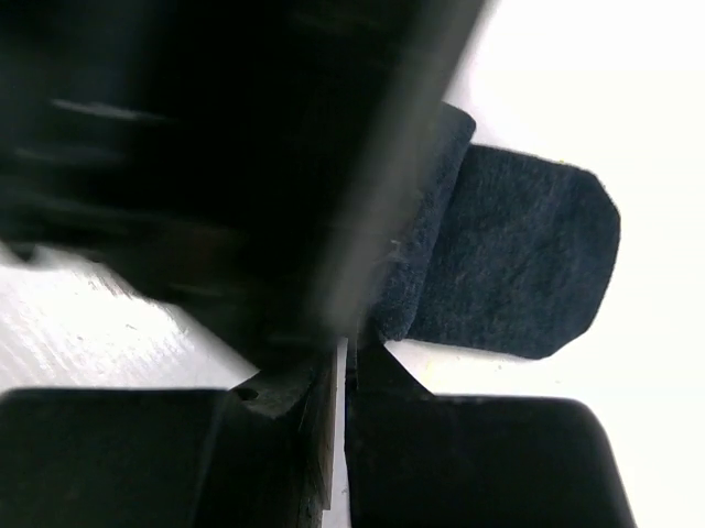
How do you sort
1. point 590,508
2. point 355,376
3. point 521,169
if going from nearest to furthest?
point 590,508 → point 355,376 → point 521,169

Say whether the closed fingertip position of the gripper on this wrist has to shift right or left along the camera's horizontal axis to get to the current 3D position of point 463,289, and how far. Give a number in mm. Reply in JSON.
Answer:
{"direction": "right", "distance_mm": 44}

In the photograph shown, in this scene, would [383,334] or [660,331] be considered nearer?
[383,334]

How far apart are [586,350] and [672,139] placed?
103 mm

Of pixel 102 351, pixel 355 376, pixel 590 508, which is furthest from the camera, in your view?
pixel 102 351

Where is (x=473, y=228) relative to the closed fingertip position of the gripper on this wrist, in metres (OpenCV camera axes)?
(0.048, -0.031, 0.017)

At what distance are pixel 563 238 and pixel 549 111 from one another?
54 mm

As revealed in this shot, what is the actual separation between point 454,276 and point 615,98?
4.32 inches

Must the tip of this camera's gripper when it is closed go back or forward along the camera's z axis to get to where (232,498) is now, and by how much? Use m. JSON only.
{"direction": "back", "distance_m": 0.110}

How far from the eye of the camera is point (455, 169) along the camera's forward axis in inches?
6.36

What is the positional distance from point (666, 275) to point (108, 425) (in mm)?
218

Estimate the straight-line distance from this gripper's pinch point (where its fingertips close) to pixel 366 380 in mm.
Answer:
67

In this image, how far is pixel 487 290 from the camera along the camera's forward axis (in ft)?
0.549

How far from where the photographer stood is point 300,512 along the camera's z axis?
69 mm

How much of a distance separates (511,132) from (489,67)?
1.11 inches

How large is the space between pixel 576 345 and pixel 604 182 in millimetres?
71

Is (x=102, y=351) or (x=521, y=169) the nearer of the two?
(x=102, y=351)

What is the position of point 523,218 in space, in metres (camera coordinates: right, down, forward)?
(0.064, -0.017, 0.170)

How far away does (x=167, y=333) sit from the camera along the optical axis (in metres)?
0.153

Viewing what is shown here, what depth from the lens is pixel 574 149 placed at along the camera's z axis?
18.2 cm

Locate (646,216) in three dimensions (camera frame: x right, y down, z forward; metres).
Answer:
(0.124, -0.020, 0.187)

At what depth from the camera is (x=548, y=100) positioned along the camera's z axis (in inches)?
7.13

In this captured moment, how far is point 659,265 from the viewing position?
0.613 ft

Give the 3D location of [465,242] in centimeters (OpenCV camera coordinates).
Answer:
(4.0, -0.7, 16.6)

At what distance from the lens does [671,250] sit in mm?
188

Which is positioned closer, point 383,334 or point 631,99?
point 383,334

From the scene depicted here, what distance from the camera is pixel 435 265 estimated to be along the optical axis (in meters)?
0.163
